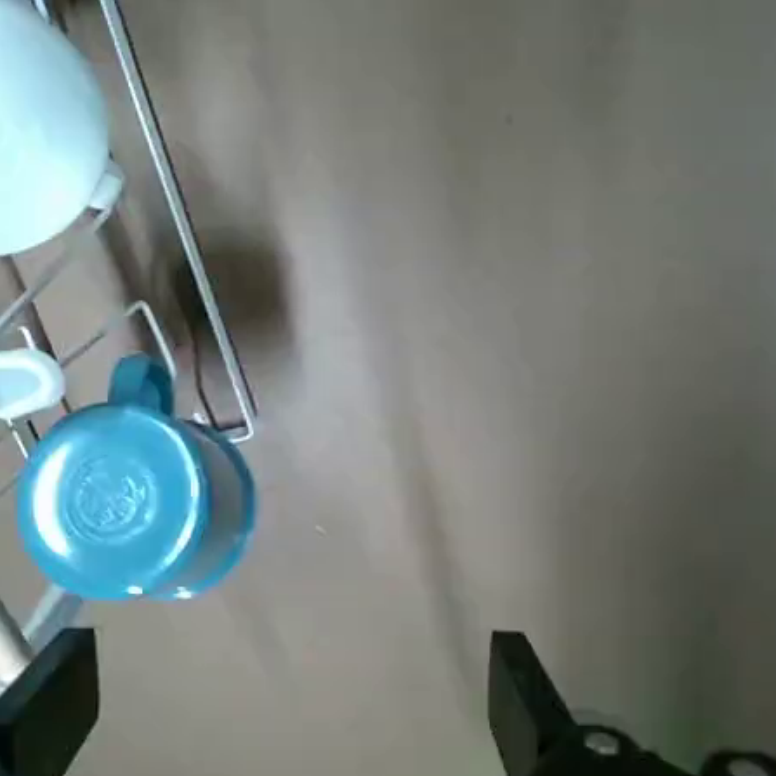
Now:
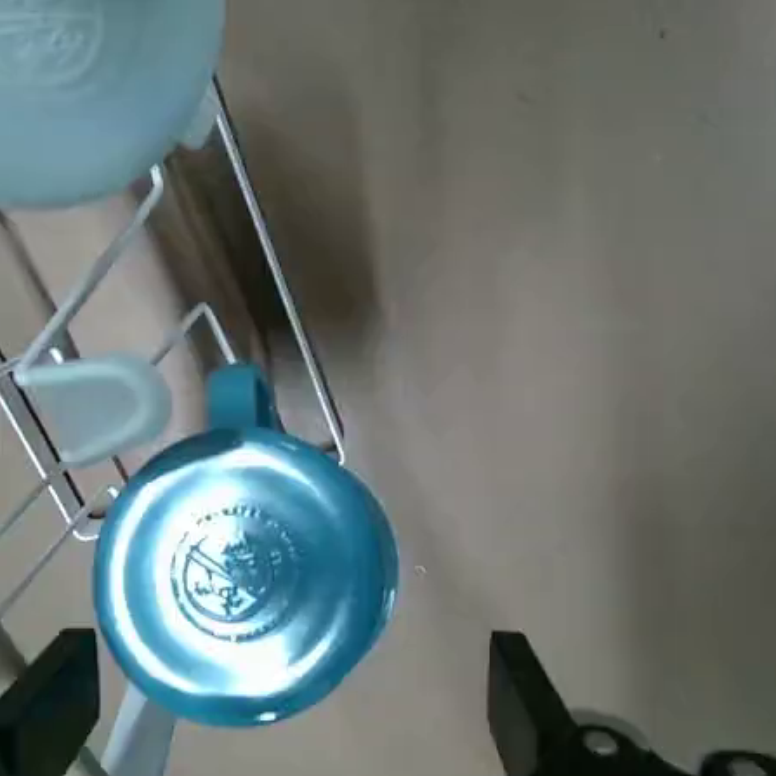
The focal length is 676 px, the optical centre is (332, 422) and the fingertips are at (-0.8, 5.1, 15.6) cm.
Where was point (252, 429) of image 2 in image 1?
[133, 405]
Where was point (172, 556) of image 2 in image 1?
[68, 485]
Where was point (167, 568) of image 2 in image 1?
[64, 493]
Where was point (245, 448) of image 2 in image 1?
[125, 418]
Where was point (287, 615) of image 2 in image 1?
[148, 528]
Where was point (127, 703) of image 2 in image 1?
[50, 593]
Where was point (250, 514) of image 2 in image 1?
[126, 462]
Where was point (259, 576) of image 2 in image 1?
[130, 502]
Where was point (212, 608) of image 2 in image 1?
[93, 524]
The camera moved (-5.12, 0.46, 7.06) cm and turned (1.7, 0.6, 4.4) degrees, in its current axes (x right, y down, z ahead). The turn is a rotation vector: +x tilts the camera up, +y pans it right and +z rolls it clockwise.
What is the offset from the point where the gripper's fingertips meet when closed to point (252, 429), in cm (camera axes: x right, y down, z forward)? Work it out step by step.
In image 1: (133, 405)
Lens distortion: small
With the camera's turn undone = (133, 405) rotated by (-1.7, -0.6, -4.4) degrees = (125, 441)
Disparity in x = 125 - 252 = -127 px
Pixels from centre = 125 - 332 = -207 px
Depth = (focal length * move right - pixels from centre * move ahead) / disparity = (676 * (-5.12) - (-207) * 7.06) / (-127) = (-3461.12 - (-1461.42)) / (-127) = -1999.7 / (-127) = 15.7 cm
Right of the camera = (x - centre x) * depth / focal length = (252 - 332) * 15.7 / 676 = -1.9 cm
Down from the camera = (y - centre y) * depth / focal length = (429 - 422) * 15.7 / 676 = 0.2 cm
From the fingertips = (right, down, depth) - fingertips = (-1.9, 0.2, 15.7) - (-0.8, 5.1, 15.6) = (-1.1, -4.9, 0.1) cm
Would closing now pinch that exact spot? no
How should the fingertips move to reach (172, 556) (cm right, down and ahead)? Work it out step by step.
In image 1: (68, 485)
Lens distortion: small
With the camera's turn undone = (68, 485) rotated by (-1.7, -0.6, -4.4) degrees = (65, 526)
Disparity in x = 65 - 172 = -107 px
Pixels from centre = 65 - 332 = -267 px
Depth = (focal length * move right - pixels from centre * move ahead) / disparity = (676 * (-5.12) - (-267) * 7.06) / (-107) = (-3461.12 - (-1885.02)) / (-107) = -1576.1 / (-107) = 14.7 cm
Right of the camera = (x - centre x) * depth / focal length = (172 - 332) * 14.7 / 676 = -3.5 cm
Down from the camera = (y - centre y) * depth / focal length = (556 - 422) * 14.7 / 676 = 2.9 cm
From the fingertips = (right, down, depth) - fingertips = (-3.5, 2.9, 14.7) - (-0.8, 5.1, 15.6) = (-2.7, -2.2, -0.9) cm
Would closing now pinch that exact spot? no
